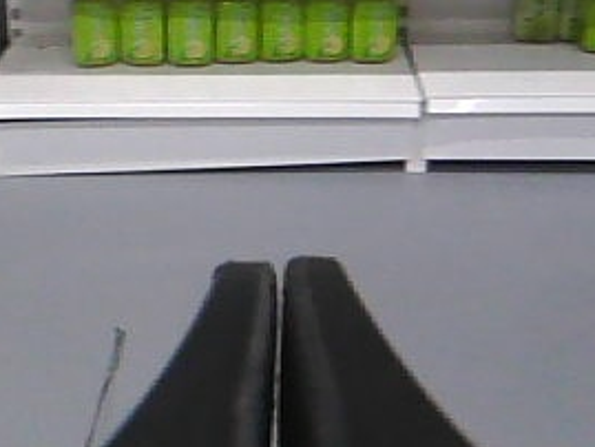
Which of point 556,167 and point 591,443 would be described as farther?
point 556,167

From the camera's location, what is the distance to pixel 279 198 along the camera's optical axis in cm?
212.3

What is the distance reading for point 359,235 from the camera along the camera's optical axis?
6.571ft

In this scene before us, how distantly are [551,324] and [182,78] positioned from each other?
910 millimetres

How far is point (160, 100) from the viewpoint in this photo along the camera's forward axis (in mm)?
2143

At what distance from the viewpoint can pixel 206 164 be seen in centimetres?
219.3

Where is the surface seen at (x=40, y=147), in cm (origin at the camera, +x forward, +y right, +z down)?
(215.5, -50.9, -15.0)

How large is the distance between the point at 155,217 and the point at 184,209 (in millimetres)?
59

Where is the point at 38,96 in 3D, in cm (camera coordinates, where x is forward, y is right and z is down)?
(215.0, -51.5, -25.1)

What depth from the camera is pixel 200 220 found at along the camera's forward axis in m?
2.045

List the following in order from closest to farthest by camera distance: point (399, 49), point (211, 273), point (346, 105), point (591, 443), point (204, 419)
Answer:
1. point (204, 419)
2. point (591, 443)
3. point (211, 273)
4. point (346, 105)
5. point (399, 49)

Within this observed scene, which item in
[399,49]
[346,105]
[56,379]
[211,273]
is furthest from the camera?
[399,49]

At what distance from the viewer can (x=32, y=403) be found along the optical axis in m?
1.590

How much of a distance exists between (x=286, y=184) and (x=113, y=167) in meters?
0.348

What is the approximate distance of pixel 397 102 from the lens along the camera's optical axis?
214.0cm

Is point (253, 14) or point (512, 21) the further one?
point (512, 21)

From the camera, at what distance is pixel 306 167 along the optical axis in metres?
2.229

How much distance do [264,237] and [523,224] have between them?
47.7 cm

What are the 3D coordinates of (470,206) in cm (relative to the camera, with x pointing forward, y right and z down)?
(209.4, 32.5, -3.2)

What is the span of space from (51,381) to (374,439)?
5.271 feet

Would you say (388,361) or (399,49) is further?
(399,49)

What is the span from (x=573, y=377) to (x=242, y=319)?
1.623 metres

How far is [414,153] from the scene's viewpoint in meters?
2.197
